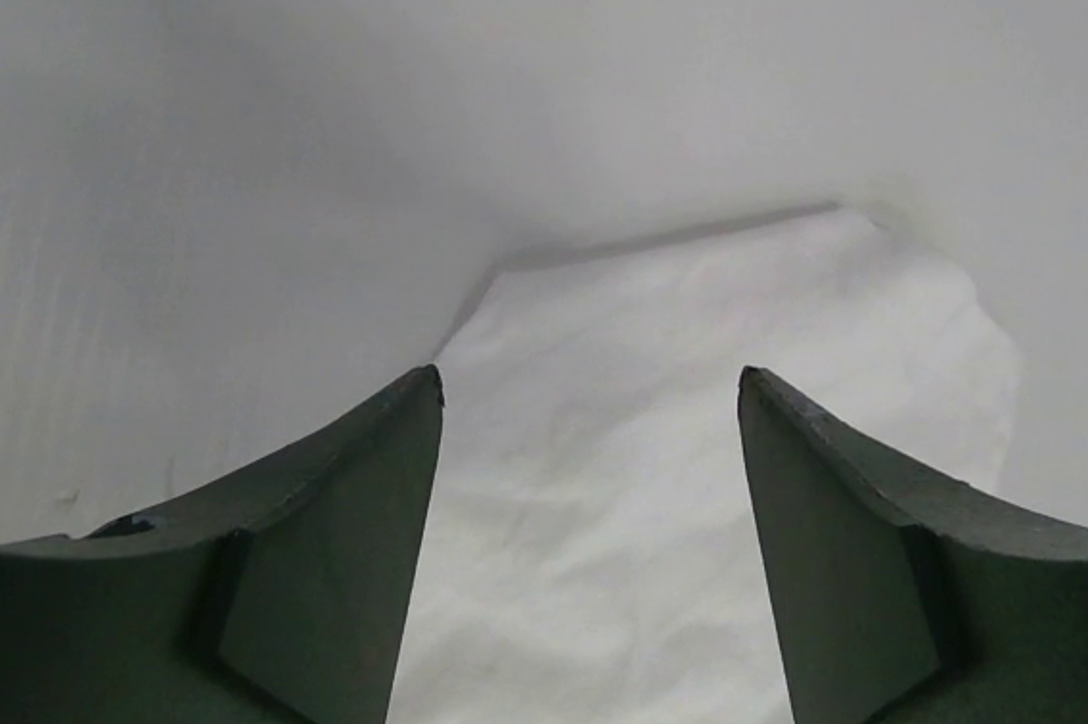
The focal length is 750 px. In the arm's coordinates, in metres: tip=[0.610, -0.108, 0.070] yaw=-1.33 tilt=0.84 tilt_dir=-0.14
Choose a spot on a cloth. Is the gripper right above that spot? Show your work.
Cloth: pixel (594, 608)
Where the gripper would land: (512, 336)
Error right in the image ≈ 0.022 m
Error up in the image ≈ -0.081 m
Image right, in the arm's axes = (cos(yaw), sin(yaw)) = (cos(-1.33), sin(-1.33)) = (0.238, -0.971)
Image up, in the arm's axes = (-sin(yaw), cos(yaw)) = (0.971, 0.238)
Move = error right × image right + error up × image up = 0.022 × (0.238, -0.971) + (-0.081) × (0.971, 0.238) = (-0.073, -0.041) m
Target = tip + move = (0.610, -0.108) + (-0.073, -0.041) = (0.537, -0.149) m
Length of the move = √((-0.073)² + (-0.041)²) = 0.084 m
Lined up (within 0.02 m)? 0.084 ≥ 0.02, so no
